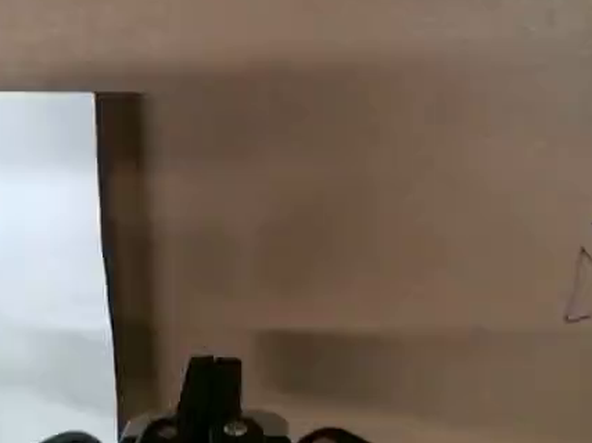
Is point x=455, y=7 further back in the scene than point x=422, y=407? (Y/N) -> N
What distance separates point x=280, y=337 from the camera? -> Around 17.5 cm
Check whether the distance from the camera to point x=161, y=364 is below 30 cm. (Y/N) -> Y
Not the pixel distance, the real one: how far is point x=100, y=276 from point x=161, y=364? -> Around 3.8 cm
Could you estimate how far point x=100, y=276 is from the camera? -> Around 17.7 cm
